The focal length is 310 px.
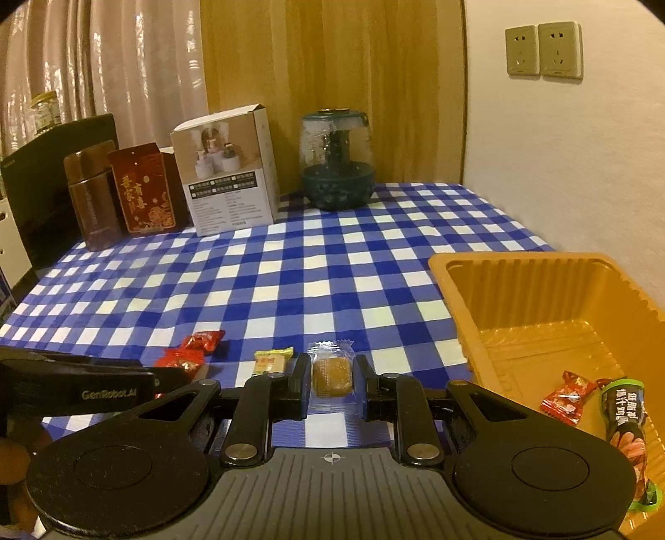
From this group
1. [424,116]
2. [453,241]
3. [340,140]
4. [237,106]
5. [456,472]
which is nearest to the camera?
[456,472]

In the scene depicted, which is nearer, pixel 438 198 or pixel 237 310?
pixel 237 310

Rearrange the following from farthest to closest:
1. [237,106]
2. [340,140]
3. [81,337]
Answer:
[237,106] > [340,140] > [81,337]

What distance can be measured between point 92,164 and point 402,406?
612mm

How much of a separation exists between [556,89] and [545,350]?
1.181 ft

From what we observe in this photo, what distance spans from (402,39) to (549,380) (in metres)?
0.599

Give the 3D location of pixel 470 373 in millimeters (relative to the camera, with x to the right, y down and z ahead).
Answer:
(109, 67, 220)

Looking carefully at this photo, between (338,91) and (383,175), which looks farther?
(383,175)

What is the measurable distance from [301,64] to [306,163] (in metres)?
0.206

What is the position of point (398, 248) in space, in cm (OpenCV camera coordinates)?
(8.7, -5.1, 39.4)

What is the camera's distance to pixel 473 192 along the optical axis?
57.0 centimetres

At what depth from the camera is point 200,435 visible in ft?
0.219

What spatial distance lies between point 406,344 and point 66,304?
1.511 feet

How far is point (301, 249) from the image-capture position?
409 mm

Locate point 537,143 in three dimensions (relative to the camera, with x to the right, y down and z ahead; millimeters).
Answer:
(315, -221, 362)

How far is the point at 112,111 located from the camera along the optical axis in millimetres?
1063

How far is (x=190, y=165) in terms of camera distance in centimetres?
41.4

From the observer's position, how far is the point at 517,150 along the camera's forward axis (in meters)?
0.415

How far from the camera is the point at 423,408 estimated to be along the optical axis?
0.244 ft

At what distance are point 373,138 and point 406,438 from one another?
594mm

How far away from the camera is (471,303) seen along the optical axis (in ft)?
0.810

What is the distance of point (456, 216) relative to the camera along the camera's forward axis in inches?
18.47

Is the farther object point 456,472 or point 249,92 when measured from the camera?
point 249,92
